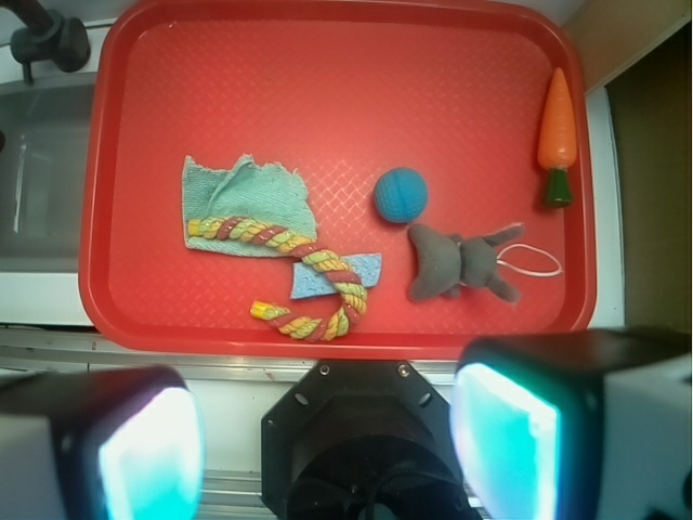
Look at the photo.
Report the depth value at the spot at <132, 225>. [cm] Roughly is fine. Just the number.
28
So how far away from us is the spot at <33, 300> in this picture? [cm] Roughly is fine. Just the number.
28
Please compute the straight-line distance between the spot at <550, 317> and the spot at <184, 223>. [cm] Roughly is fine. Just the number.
30
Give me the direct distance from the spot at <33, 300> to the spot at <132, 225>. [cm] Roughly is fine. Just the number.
11
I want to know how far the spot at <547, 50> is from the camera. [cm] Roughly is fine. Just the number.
30
